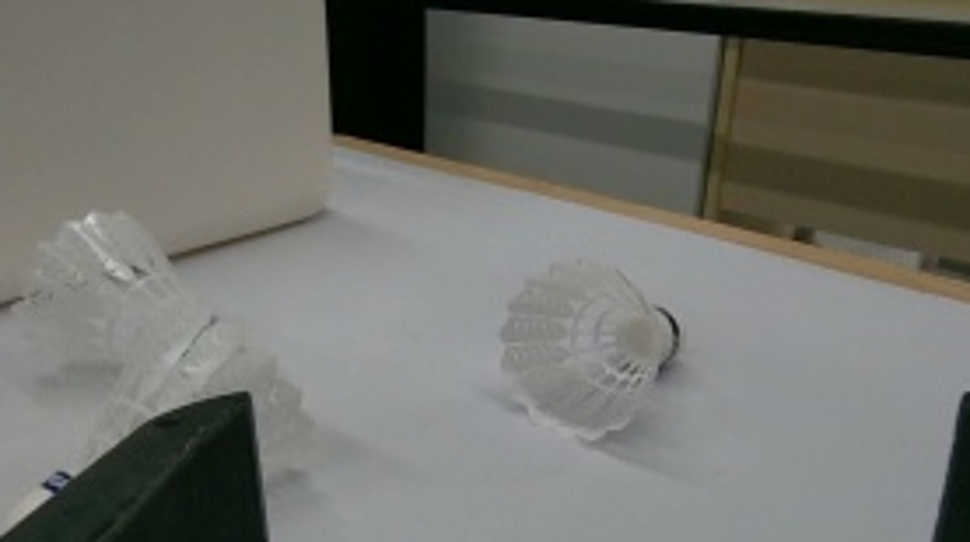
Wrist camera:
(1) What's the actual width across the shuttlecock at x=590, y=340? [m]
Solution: 0.057
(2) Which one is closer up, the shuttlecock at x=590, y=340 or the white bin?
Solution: shuttlecock
